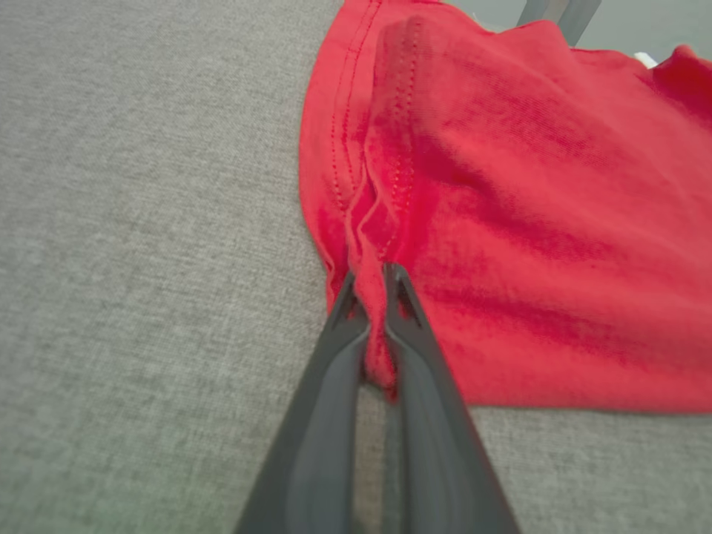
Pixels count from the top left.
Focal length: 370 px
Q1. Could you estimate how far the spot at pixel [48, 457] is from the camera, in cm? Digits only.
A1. 6.8

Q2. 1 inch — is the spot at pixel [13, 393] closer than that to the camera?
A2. no

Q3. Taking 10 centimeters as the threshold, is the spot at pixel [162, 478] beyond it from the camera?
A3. no

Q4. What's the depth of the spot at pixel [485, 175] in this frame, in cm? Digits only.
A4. 10.5

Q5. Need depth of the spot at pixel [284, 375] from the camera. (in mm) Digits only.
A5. 82

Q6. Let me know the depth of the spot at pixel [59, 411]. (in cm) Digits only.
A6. 7.2

